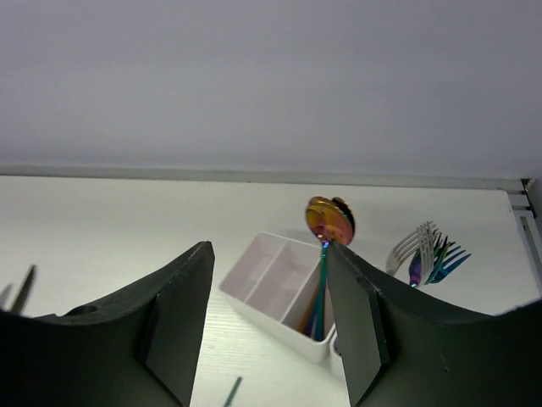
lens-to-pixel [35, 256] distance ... 21.2 inches
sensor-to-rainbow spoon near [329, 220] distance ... 12.7 inches
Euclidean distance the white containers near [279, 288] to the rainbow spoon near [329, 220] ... 6.4 inches
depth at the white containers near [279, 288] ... 17.6 inches
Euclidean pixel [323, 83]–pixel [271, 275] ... 9.9 inches
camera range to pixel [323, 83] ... 17.0 inches
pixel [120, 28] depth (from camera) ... 15.9 inches
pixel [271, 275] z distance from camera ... 15.6 inches
